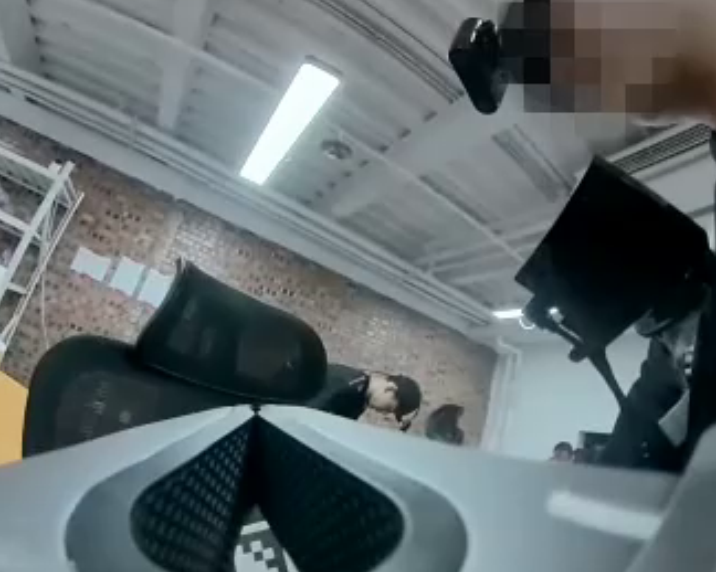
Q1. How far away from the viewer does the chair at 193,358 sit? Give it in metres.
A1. About 0.40 meters.

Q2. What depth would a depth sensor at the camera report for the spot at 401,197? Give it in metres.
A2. Approximately 3.08 meters.

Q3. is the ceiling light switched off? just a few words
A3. no, it's on

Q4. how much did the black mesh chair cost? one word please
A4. unknown

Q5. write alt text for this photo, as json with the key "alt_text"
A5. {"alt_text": "tilted view of a room with a black office chair, a brick wall, a person in a dark cap and a white ceiling with a bright rectangular light"}

